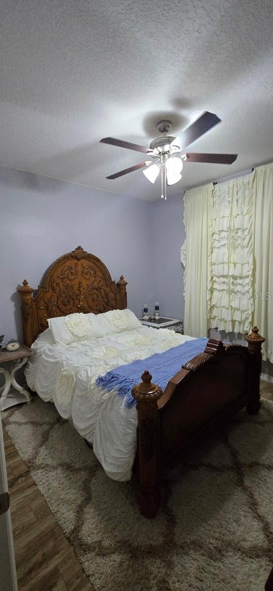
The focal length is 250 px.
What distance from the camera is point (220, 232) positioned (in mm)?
3365

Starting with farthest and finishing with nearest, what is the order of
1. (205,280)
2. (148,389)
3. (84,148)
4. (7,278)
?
(205,280) > (7,278) > (84,148) > (148,389)

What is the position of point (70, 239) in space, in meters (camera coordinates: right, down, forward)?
(-0.88, -0.75, 3.36)

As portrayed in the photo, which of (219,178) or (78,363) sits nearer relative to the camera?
(78,363)

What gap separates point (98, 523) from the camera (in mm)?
1418

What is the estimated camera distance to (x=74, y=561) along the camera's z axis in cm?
124

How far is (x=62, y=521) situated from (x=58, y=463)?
473 millimetres

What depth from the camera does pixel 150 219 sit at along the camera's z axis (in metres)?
4.35

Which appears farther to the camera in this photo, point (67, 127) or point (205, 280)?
point (205, 280)

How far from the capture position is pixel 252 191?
9.91 feet

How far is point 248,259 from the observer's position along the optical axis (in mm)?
3119

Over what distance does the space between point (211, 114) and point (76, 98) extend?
3.17ft

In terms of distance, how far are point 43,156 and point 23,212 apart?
27.5 inches

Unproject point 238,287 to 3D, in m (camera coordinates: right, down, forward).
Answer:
(1.33, -0.10, 3.26)

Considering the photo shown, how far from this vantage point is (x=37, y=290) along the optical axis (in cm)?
308

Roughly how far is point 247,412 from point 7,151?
11.4 ft

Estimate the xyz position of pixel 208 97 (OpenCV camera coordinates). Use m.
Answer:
(0.51, -1.39, 1.77)

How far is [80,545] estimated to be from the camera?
1.31 m

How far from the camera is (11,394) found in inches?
111

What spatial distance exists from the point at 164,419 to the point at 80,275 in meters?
2.35

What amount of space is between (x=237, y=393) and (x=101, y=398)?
1.25 meters

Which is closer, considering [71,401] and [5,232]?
[71,401]

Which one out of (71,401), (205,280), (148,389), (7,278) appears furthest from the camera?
(205,280)
